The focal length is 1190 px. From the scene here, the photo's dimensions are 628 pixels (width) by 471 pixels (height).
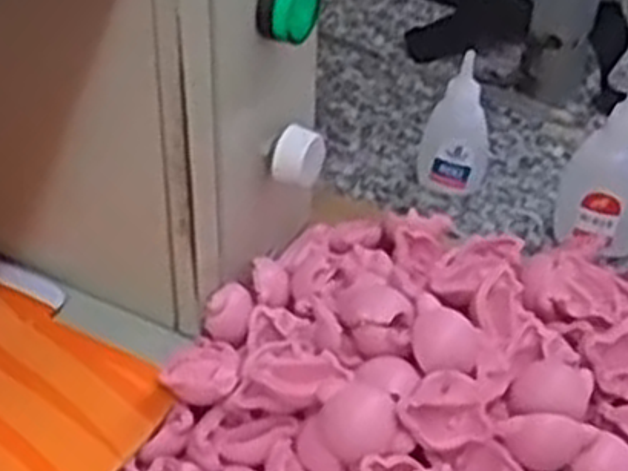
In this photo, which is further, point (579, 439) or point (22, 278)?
point (22, 278)

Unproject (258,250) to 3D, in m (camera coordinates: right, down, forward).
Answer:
(-0.024, 0.007, 0.528)

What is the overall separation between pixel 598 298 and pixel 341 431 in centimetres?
12.9

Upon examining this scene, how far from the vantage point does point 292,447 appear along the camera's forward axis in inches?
17.08

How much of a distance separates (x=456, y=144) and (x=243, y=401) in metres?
0.21

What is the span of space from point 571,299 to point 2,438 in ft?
0.74

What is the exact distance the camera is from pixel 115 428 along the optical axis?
1.489ft

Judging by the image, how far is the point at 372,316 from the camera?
445mm

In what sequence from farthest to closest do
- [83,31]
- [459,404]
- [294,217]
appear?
[294,217]
[83,31]
[459,404]

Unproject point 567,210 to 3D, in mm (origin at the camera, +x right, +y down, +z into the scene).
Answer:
(124, -12, 578)

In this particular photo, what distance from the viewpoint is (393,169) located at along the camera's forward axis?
620mm

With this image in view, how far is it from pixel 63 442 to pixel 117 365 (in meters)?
0.04

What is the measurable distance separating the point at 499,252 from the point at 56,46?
200 millimetres

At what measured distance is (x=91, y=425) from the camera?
1.490 ft

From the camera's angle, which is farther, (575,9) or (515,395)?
(575,9)

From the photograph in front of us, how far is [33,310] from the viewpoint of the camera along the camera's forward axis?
0.50 metres

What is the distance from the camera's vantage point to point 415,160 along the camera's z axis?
61.0 centimetres

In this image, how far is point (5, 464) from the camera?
0.44 metres

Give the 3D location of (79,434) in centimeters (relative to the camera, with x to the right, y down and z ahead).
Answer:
(-8.8, 7.5, 45.0)

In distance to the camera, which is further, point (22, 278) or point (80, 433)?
point (22, 278)

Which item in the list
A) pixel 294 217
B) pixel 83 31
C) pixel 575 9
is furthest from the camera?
pixel 575 9

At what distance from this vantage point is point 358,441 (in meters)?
0.42

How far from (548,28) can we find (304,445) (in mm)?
324
